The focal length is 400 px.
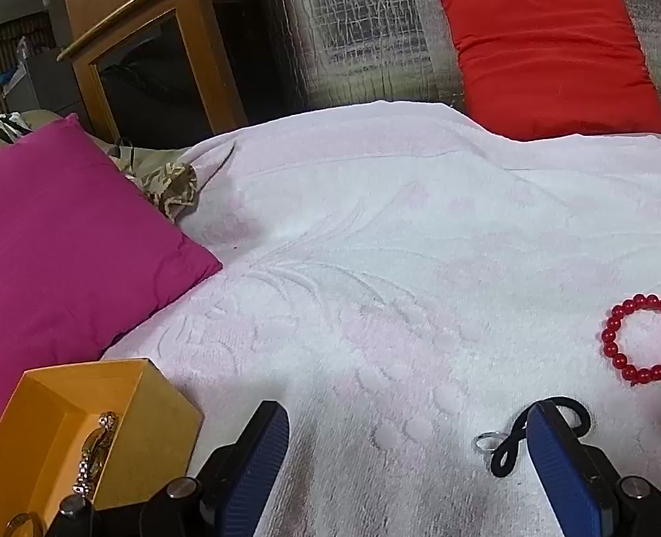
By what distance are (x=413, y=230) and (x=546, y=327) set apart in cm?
18.7

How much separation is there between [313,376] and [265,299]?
112mm

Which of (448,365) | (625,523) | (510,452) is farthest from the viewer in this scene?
(448,365)

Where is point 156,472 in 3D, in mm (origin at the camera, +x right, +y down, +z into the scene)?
(-107, 114, 199)

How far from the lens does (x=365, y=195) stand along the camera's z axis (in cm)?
47.3

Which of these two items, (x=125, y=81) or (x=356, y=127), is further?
(x=125, y=81)

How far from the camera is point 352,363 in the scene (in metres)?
0.26

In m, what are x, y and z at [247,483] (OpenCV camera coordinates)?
(-0.021, 0.049, 0.083)

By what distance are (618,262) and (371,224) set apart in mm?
252

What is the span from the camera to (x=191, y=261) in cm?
44.7

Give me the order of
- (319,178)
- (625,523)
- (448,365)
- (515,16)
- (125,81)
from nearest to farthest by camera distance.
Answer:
1. (625,523)
2. (448,365)
3. (319,178)
4. (515,16)
5. (125,81)

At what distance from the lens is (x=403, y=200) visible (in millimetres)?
444

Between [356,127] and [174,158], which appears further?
[174,158]

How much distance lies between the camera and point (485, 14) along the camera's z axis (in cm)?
65.9

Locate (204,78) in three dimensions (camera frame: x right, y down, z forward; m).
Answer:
(-0.275, -0.393, 0.747)

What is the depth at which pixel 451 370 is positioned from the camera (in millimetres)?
229

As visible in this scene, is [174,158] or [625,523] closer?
[625,523]

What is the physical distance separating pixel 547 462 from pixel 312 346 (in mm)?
209

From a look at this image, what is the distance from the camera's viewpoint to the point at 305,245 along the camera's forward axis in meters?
0.45

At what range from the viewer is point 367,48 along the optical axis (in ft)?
2.76

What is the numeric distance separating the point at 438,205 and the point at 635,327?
254mm

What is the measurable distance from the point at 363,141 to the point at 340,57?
1.638 ft

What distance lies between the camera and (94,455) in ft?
0.79
